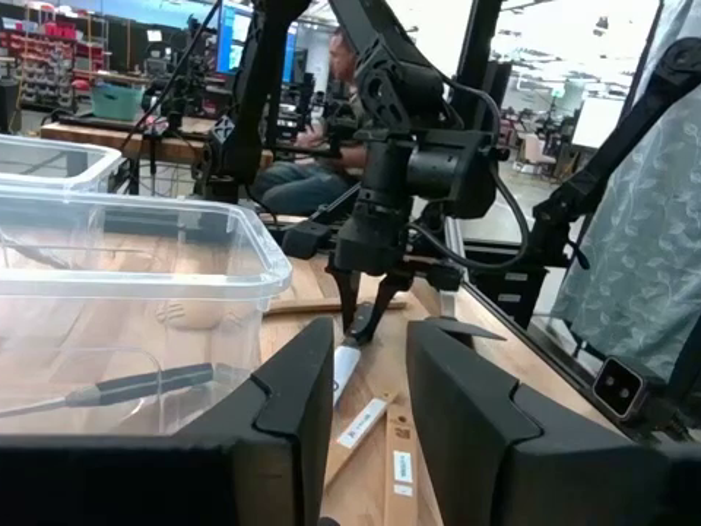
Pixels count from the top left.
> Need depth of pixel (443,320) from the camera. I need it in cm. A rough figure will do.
Its depth is about 65cm.
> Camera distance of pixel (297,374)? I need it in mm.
76mm or so.
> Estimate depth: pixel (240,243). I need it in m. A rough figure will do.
The camera is 0.34m from pixel (240,243).
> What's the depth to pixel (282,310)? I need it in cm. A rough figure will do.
I'd say 62cm.
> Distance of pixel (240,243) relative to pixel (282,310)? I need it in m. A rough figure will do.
Around 0.29m, point to point.
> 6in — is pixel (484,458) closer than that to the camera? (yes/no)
Yes
